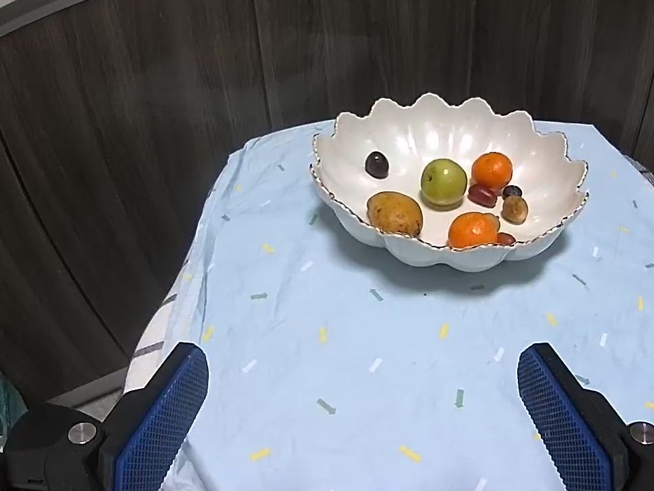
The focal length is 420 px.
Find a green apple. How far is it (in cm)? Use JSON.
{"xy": [444, 179], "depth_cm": 41.0}
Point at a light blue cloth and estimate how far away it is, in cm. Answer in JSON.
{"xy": [361, 480], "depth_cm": 23.1}
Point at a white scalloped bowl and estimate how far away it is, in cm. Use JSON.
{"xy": [429, 130], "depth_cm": 50.7}
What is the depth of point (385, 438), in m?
0.25
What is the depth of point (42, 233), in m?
0.49
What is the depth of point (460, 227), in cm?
36.0
